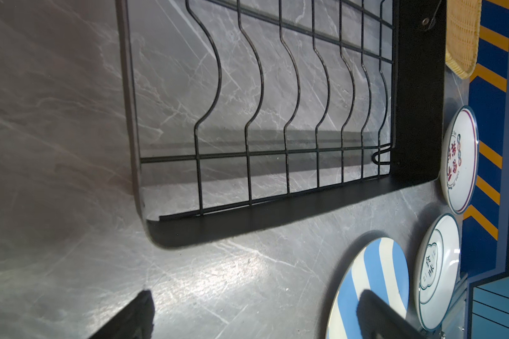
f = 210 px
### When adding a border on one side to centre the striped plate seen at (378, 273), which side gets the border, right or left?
right

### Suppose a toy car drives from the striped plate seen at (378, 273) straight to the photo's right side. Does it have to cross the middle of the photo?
no

